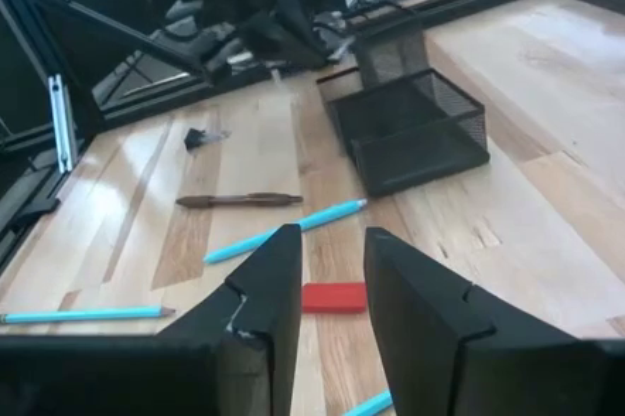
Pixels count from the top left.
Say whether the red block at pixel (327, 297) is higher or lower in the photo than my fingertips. Lower.
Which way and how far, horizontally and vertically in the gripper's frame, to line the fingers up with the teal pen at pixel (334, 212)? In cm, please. right: 2.5; down: 11.4
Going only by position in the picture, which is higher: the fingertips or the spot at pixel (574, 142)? The spot at pixel (574, 142).
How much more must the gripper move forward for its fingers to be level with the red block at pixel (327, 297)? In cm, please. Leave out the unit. 15.7
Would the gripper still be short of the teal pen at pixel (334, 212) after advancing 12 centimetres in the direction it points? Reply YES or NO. YES.
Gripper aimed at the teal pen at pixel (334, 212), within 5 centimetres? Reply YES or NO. NO.
